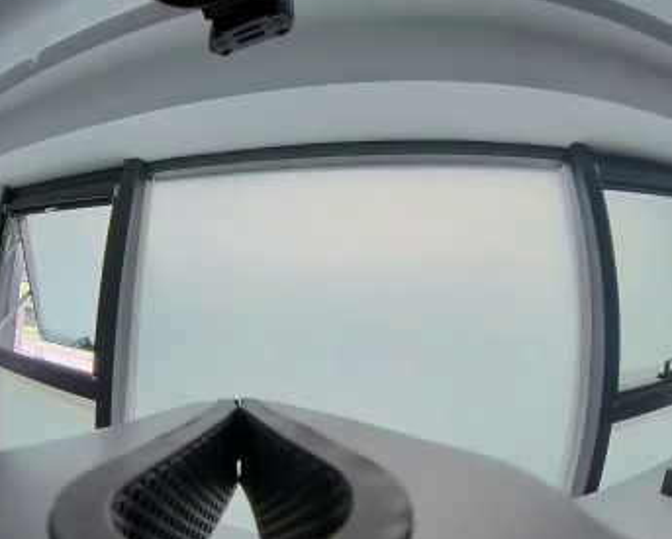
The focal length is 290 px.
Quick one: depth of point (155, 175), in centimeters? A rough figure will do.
The distance from the camera to point (155, 175) is 92 cm.
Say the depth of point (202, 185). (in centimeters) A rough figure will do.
The distance from the camera to point (202, 185) is 96 cm.
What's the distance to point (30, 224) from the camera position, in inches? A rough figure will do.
From where the picture was taken, point (30, 224) is about 38 in away.
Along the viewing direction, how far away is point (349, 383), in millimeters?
Relative to the camera, point (349, 383) sits at a depth of 894 mm.
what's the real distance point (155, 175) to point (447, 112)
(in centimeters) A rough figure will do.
A string stretched from point (155, 175) to point (447, 112) would measure 99 cm.
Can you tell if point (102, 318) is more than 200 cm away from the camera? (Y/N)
N.
